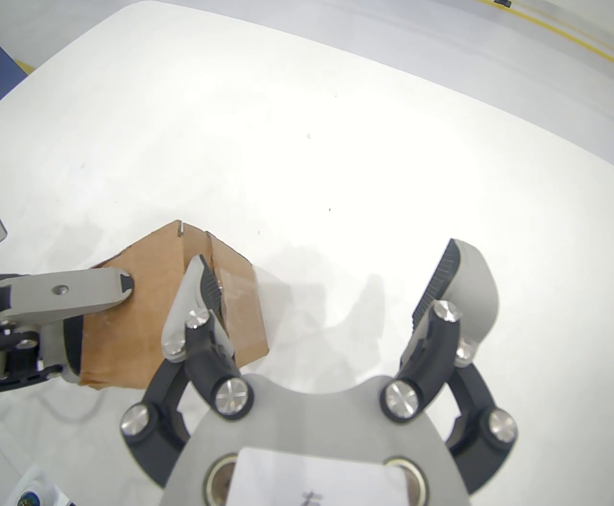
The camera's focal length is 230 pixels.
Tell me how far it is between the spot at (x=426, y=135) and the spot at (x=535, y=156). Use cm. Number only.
14.2
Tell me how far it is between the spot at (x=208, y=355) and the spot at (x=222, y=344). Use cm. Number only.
1.1
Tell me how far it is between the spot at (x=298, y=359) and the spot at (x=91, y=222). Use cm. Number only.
25.7
